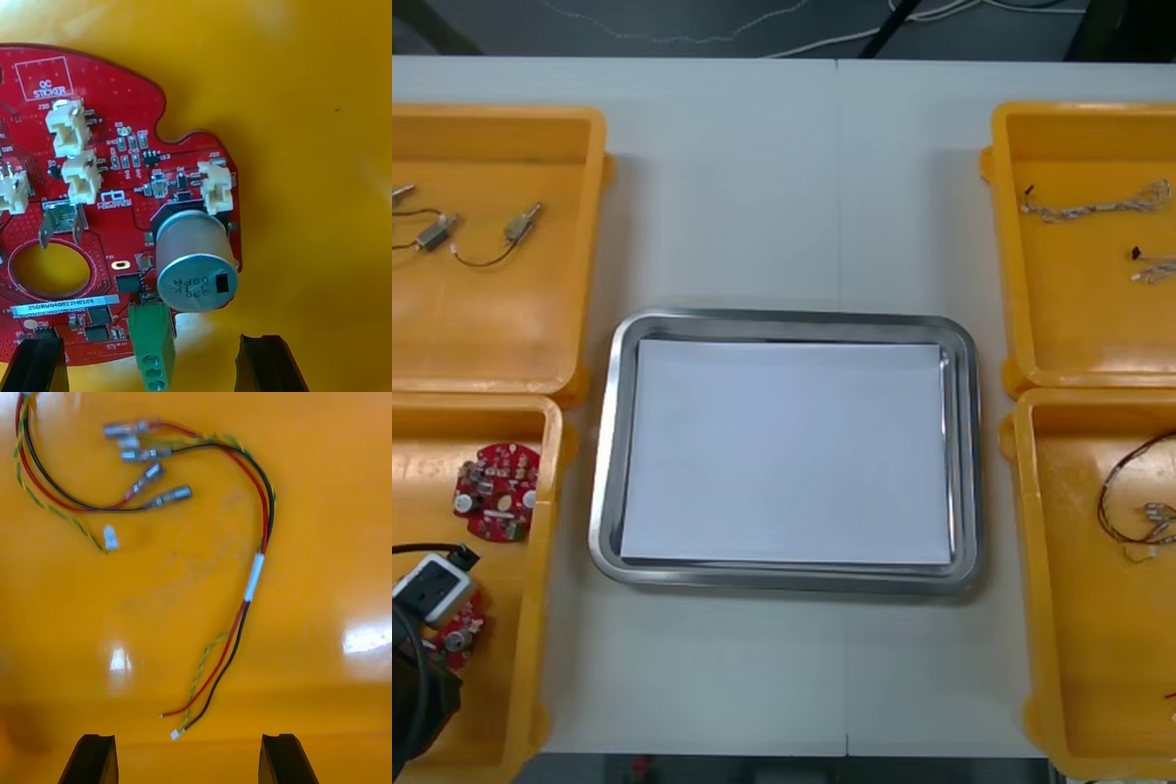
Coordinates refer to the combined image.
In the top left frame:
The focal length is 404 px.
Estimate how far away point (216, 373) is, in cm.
11.9
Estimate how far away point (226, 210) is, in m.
0.087
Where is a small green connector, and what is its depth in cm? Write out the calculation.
Location: (154, 338)
Edge pixels: (147, 301), (162, 391)
Size in pixels = √((162 − 147)² + (391 − 301)²) = 91 px
True size ≈ 2.1 cm
Depth = focal length × true size ÷ size in pixels = 404 × 2.1 ÷ 91 = 9.3 cm
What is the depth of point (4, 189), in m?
0.079
